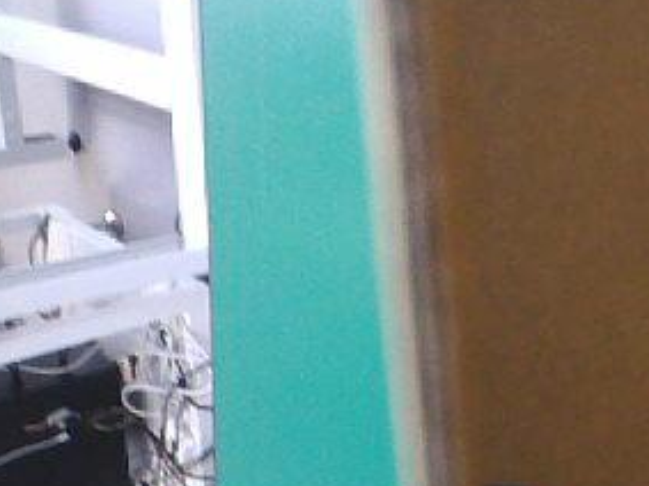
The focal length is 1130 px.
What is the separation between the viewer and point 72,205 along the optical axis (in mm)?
2665

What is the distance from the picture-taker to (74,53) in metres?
2.325

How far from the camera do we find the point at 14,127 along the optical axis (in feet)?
8.695

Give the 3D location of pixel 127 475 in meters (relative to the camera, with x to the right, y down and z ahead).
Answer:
(-0.425, 0.509, 2.526)

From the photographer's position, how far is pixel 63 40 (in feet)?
7.731

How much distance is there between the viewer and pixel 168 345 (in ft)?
7.045

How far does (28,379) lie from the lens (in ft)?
7.609

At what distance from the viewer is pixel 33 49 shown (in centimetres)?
246.5

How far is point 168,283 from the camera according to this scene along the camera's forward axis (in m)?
1.965

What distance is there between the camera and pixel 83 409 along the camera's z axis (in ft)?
7.857
